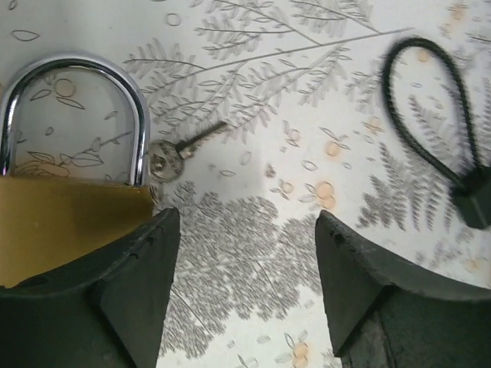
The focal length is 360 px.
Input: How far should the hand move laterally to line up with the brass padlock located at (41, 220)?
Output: 7.4 cm left.
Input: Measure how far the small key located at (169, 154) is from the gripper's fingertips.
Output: 4.7 cm.
